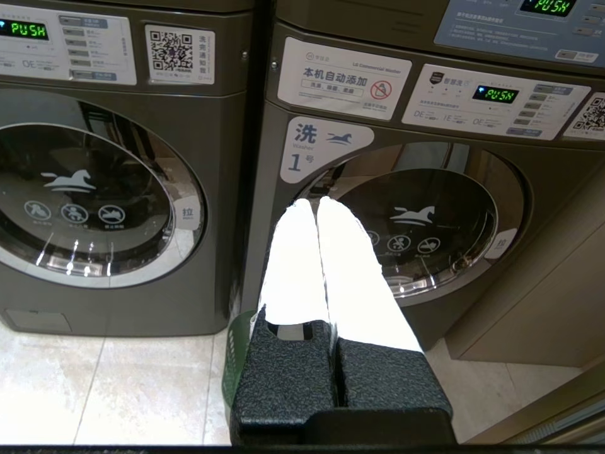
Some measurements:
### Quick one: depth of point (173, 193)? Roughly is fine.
Maybe 83 cm.

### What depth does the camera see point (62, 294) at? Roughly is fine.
Close to 104 cm.

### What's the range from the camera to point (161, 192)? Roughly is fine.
83 cm from the camera.

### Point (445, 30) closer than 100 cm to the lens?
yes

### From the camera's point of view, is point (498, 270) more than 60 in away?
no

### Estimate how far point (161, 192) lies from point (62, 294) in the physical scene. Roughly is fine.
About 46 cm.

